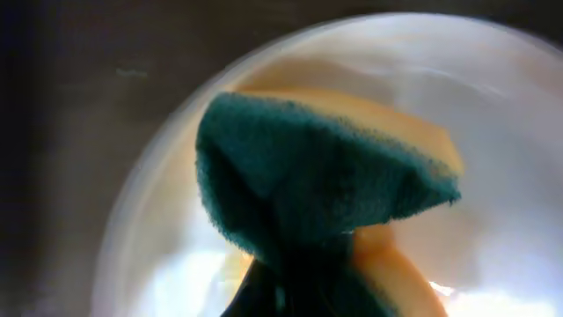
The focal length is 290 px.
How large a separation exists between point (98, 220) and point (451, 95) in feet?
0.47

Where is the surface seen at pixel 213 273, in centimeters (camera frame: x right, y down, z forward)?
(-2.7, 4.4, 11.0)

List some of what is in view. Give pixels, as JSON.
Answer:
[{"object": "sponge", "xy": [318, 167]}]

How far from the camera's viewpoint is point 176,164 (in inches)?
4.19

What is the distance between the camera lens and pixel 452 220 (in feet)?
0.36

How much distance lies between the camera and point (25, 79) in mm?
103

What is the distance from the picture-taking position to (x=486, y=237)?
0.11m

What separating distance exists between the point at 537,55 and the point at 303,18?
88mm

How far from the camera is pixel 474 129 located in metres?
0.11

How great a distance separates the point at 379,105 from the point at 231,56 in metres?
0.06

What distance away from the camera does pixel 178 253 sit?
10.9 cm

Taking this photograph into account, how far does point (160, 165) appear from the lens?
4.20 inches

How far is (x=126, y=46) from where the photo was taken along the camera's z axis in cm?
10.2

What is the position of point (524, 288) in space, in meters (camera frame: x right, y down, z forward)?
(0.097, 0.051, 0.113)

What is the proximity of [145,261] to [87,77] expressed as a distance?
7.2 cm
